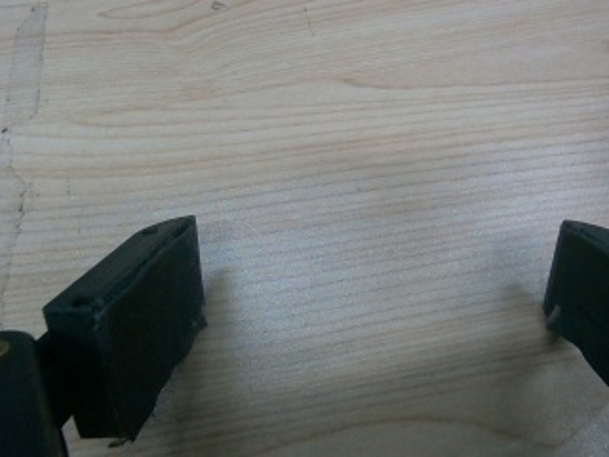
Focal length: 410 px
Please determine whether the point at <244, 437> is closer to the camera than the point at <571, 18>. yep
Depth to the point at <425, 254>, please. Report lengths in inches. 4.9
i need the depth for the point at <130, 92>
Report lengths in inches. 6.0
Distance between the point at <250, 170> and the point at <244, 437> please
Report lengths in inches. 3.1
